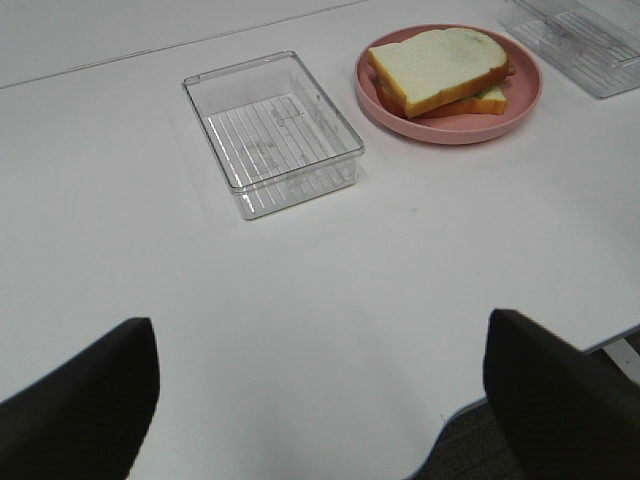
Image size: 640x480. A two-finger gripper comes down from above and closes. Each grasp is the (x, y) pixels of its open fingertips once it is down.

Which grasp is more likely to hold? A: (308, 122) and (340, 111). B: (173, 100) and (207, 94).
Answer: A

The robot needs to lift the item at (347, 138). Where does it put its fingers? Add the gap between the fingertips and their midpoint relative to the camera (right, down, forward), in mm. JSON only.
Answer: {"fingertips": [[189, 151], [226, 142]], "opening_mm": 39, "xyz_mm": [-115, -75, 516]}

